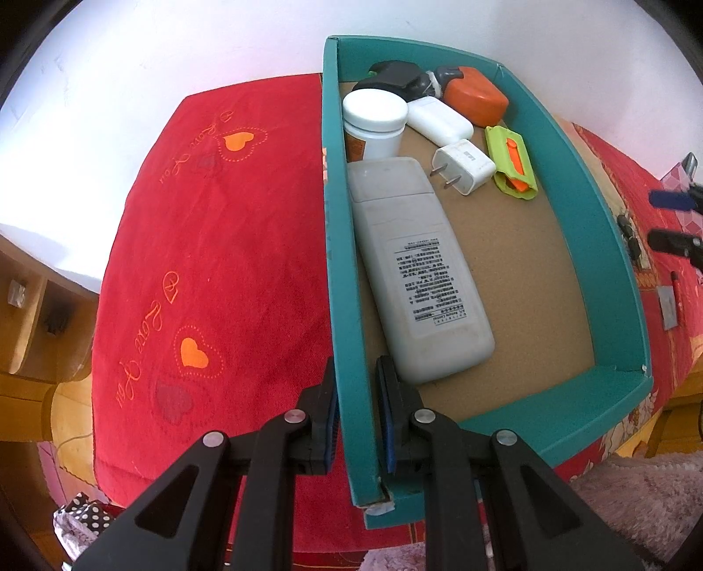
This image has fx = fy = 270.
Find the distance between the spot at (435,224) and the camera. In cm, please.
14.9 cm

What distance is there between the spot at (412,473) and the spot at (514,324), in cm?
12.5 cm

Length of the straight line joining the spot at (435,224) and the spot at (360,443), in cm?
12.2 cm

